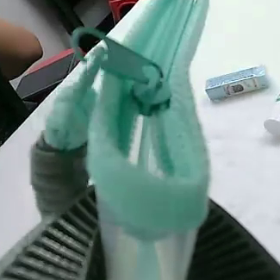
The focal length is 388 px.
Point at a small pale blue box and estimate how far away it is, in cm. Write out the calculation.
Pixel: (236, 83)
Edges: (205, 92), (266, 75)
Apparent size = √((266 − 205)² + (92 − 75)²) = 63 px
Real size ≈ 5.6 cm
Distance = focal length × real size ÷ apparent size = 388 × 5.6 ÷ 63 = 34.5 cm
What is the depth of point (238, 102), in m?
0.340
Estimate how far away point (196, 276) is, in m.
0.095
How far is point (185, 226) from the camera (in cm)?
9.5
